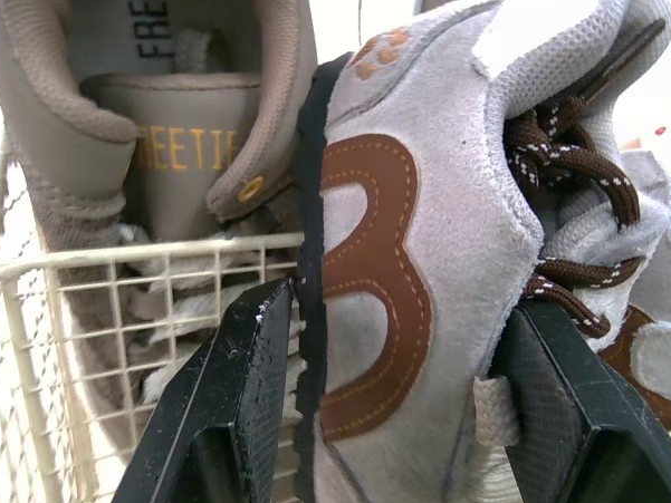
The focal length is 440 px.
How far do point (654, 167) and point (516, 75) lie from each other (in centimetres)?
5.6

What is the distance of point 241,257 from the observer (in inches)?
5.48

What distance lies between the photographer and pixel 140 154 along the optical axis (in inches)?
4.93

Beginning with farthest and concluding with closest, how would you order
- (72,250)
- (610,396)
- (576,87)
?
(72,250) → (576,87) → (610,396)

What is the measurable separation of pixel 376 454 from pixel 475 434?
0.081 feet

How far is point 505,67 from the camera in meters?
0.081

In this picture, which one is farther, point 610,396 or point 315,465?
point 315,465

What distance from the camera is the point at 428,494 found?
0.091 meters

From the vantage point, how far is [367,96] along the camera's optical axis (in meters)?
0.107

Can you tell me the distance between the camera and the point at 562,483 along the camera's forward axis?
2.45 inches

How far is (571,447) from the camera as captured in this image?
0.060 meters

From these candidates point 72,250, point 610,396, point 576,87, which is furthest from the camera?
point 72,250

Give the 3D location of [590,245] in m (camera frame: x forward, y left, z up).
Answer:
(0.085, -0.050, 0.001)

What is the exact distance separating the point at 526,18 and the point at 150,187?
0.344ft

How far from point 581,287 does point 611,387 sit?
0.91 inches

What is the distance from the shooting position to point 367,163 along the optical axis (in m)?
0.102

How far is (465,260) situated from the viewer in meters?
0.080

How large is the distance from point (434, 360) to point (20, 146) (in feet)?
0.352

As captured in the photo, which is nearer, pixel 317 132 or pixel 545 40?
pixel 545 40

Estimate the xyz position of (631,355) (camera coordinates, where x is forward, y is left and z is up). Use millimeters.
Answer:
(118, -81, -28)

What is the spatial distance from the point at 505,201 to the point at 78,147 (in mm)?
95

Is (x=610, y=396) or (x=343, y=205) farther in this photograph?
(x=343, y=205)

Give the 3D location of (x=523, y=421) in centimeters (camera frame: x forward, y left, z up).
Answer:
(7.3, -3.1, -2.8)
